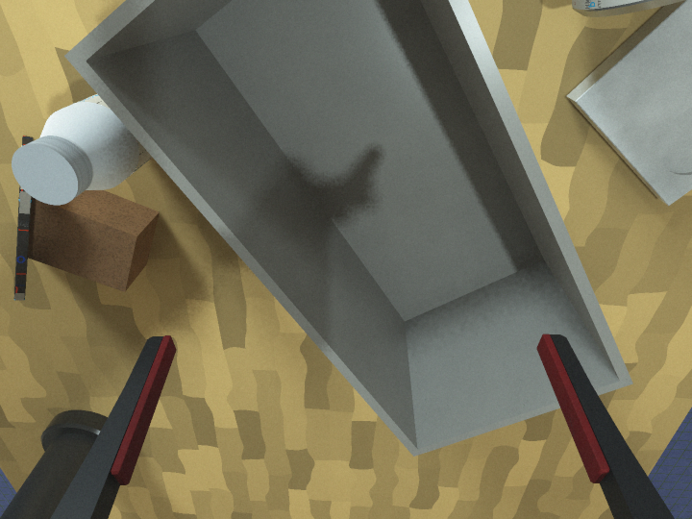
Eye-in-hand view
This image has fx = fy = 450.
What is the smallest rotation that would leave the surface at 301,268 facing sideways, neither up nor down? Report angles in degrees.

0

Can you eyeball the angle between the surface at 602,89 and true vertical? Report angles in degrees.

90

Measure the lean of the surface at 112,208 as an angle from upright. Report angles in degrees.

0

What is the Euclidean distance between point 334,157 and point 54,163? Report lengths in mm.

168

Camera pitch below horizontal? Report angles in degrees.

58

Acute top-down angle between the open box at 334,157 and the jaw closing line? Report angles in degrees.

58

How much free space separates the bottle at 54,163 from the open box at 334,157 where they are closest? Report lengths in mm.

35

